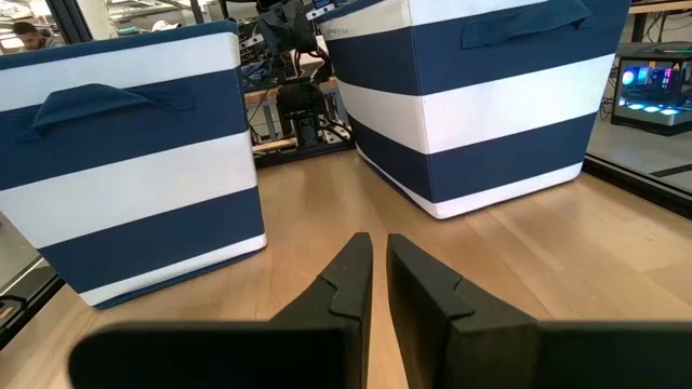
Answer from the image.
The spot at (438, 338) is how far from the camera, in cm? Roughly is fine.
Approx. 7 cm.
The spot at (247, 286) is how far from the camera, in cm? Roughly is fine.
Approx. 40 cm.
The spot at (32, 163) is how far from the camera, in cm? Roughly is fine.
Approx. 32 cm.
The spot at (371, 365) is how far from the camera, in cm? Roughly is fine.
Approx. 28 cm.
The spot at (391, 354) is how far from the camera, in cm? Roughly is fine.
Approx. 28 cm.
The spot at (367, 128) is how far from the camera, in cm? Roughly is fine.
Approx. 58 cm.
